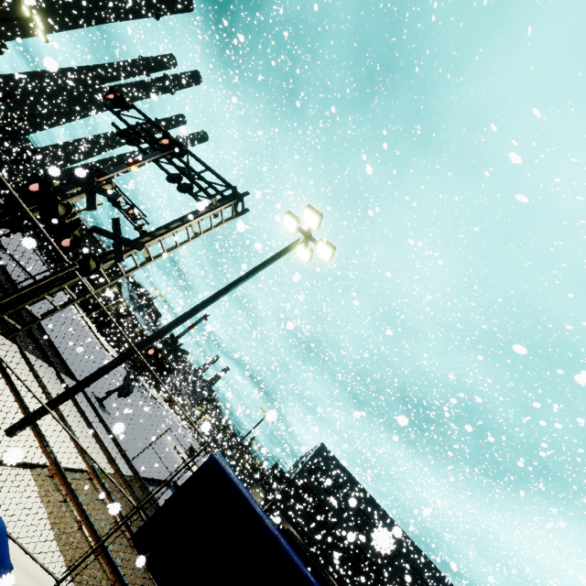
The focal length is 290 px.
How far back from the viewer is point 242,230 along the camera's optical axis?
4391mm

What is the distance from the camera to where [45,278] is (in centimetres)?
501

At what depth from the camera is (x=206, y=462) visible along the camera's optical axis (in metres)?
6.02

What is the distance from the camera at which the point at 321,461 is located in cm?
4362

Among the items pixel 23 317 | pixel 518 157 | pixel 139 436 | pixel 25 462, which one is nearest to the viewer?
pixel 518 157

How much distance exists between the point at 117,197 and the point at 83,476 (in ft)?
26.5

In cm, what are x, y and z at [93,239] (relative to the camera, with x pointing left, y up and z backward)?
(3411, 917, -5019)

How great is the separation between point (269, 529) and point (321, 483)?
4331 centimetres

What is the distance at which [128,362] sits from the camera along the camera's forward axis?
63062 mm

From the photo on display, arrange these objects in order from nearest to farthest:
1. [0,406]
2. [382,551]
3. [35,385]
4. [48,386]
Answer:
[382,551] < [0,406] < [35,385] < [48,386]

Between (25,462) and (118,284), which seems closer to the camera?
(25,462)

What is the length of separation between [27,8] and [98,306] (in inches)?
1623

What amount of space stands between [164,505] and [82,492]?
424 cm

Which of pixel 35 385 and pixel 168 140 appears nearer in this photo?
pixel 35 385

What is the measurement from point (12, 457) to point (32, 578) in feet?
12.8

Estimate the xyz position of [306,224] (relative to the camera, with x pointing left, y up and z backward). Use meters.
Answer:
(-0.43, 2.23, -9.58)

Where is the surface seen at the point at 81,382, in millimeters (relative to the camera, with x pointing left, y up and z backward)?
(5171, -2178, -7148)

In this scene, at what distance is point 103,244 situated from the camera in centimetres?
5491

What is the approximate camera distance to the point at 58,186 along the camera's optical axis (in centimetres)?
2306

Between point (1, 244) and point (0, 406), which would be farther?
point (1, 244)

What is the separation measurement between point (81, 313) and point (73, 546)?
42663 millimetres

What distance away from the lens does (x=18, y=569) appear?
4.62m

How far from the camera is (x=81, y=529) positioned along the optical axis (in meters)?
6.63
